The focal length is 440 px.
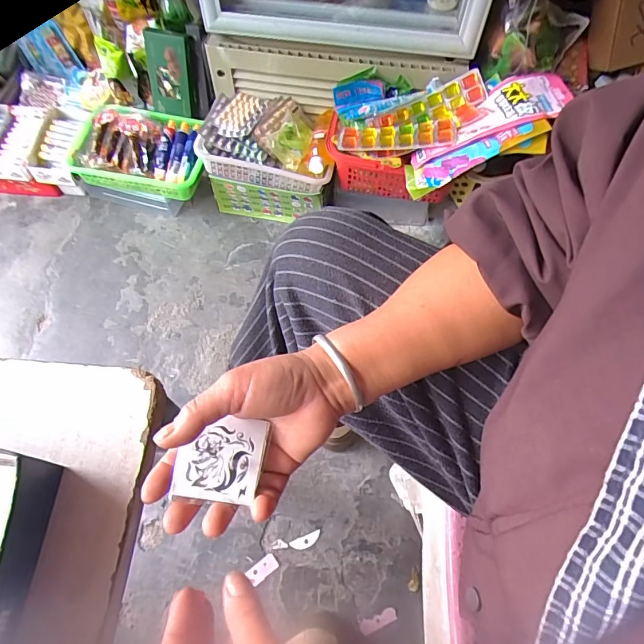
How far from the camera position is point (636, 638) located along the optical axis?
131 mm

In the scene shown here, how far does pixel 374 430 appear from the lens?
1.386ft

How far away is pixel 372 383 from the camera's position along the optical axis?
310mm

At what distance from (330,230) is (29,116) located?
2.982 ft

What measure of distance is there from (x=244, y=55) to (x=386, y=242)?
0.689 m

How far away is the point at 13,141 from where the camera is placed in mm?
898

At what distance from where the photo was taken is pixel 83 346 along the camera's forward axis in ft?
2.766

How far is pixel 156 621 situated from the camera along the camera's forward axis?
0.653 m

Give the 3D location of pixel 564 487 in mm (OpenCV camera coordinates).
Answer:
(97, 66, 175)

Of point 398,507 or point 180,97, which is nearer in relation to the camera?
point 398,507

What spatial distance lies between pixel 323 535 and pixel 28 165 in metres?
0.894

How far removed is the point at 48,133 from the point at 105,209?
17.6 centimetres

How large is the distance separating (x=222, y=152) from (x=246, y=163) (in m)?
0.074

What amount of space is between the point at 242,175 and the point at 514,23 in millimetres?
540

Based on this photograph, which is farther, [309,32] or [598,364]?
[309,32]

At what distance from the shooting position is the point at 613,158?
0.234 m

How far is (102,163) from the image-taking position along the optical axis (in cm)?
85.1

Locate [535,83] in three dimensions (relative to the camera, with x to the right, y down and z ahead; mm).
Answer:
(376, -419, 767)

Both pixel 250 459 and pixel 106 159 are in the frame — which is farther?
pixel 106 159

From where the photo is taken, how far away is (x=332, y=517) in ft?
2.375

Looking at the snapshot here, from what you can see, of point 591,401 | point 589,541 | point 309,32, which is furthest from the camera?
point 309,32

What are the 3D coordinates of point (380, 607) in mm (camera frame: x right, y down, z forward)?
(88, 432, 663)

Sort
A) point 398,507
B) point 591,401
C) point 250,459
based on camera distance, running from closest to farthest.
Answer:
point 591,401
point 250,459
point 398,507
